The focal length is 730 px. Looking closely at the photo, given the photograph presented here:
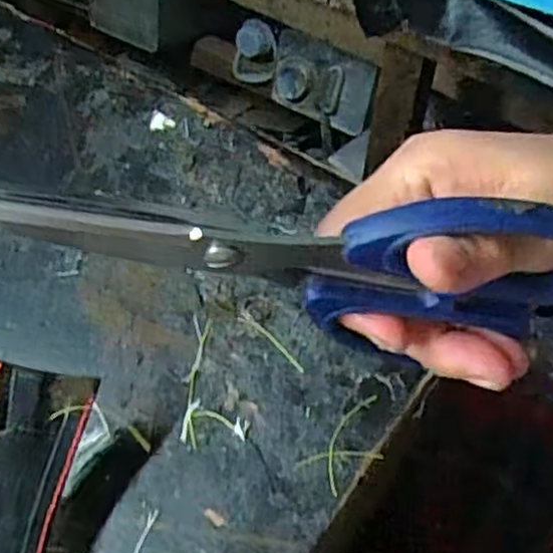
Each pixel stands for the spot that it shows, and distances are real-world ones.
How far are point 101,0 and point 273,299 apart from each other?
41.55 inches

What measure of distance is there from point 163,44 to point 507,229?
3.564 ft

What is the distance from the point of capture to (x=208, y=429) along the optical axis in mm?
283

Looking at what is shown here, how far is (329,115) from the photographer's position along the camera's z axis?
100.8 cm

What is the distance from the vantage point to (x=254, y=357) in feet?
0.98

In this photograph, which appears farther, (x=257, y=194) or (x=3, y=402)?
(x=257, y=194)

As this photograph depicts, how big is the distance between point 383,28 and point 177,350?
18.72 inches

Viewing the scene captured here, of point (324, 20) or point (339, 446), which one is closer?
point (339, 446)

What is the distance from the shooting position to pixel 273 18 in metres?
1.01

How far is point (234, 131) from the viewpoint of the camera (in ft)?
1.20

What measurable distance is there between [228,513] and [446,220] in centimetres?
13.8

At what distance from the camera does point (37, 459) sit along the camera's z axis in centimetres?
24.8

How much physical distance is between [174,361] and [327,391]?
6.4 cm

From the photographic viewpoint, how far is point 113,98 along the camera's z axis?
385mm

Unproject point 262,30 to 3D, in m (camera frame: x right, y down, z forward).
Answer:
(-0.022, -0.377, 1.117)

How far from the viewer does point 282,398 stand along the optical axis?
0.29 m

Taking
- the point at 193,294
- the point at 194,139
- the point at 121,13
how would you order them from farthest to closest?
1. the point at 121,13
2. the point at 194,139
3. the point at 193,294

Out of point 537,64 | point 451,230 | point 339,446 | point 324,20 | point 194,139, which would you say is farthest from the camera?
point 324,20

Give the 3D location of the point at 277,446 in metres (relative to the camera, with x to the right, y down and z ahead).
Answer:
(0.000, 0.064, 0.277)

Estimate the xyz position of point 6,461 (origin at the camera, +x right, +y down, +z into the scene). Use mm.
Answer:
(-90, 62, 244)

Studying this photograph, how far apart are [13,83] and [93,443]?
22.1 cm

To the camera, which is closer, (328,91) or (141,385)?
(141,385)

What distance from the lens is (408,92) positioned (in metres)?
0.71
